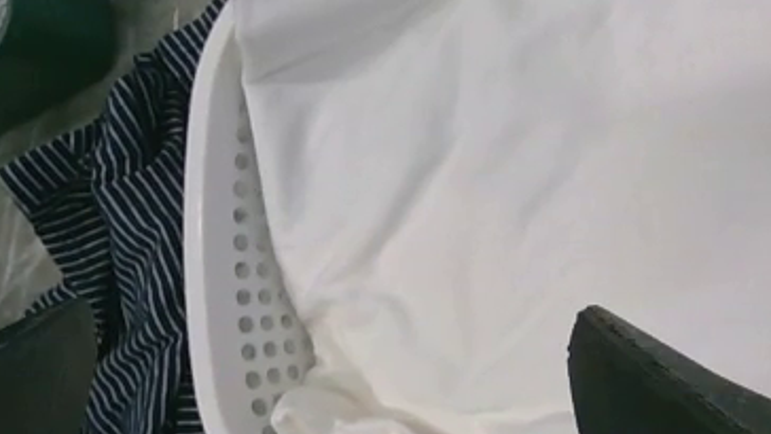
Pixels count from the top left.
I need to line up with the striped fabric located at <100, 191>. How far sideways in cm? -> 12.9 to the left
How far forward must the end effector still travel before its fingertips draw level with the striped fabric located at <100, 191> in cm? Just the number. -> 20.7
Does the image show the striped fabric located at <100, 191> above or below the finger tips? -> above
